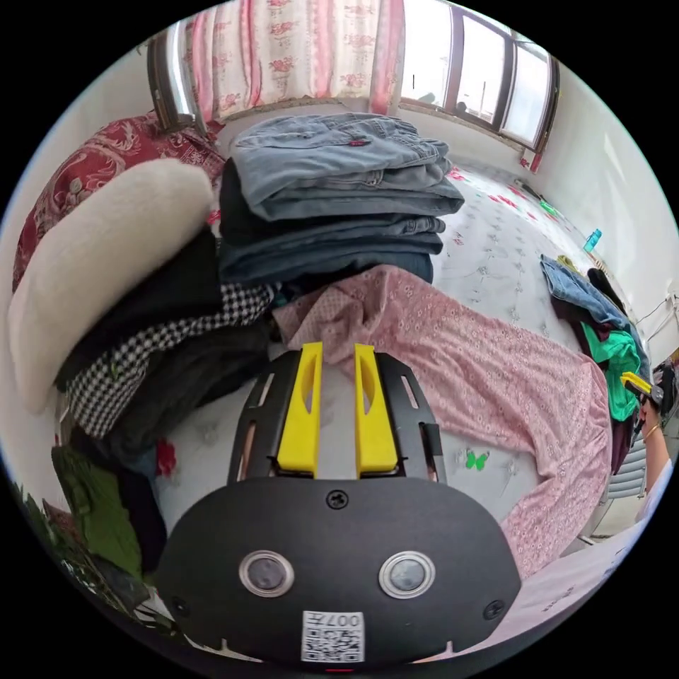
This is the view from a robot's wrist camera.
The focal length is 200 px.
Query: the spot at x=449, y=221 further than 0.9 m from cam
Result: no
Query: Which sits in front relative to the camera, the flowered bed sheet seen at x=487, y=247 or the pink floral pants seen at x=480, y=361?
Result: the pink floral pants
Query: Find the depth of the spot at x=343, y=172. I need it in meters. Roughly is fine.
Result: 0.15 m
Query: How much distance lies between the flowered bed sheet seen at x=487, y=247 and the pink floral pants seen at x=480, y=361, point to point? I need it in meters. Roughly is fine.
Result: 0.38 m
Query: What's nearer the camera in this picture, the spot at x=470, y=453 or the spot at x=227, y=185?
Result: the spot at x=227, y=185
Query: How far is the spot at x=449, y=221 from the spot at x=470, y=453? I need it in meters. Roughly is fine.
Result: 0.61 m
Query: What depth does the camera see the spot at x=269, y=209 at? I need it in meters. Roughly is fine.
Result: 0.15 m
